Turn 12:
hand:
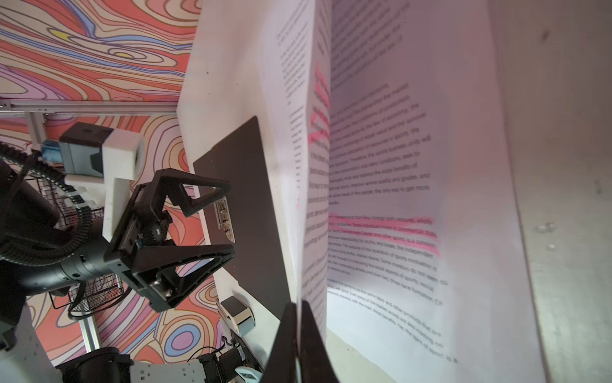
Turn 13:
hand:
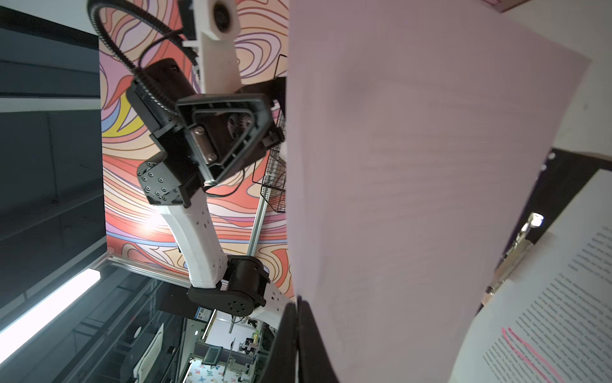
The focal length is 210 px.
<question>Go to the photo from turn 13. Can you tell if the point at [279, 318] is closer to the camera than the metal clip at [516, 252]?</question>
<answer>No</answer>
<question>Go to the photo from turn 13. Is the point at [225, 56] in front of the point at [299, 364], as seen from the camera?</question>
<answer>No</answer>
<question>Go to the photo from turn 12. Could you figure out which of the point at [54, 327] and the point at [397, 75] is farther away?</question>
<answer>The point at [54, 327]</answer>
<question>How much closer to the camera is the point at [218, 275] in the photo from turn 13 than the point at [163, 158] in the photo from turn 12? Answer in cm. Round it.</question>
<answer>41 centimetres</answer>
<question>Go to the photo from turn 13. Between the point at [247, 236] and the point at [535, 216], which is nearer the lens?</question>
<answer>The point at [535, 216]</answer>
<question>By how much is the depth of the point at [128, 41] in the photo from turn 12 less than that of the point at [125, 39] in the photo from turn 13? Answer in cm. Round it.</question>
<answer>12 centimetres</answer>
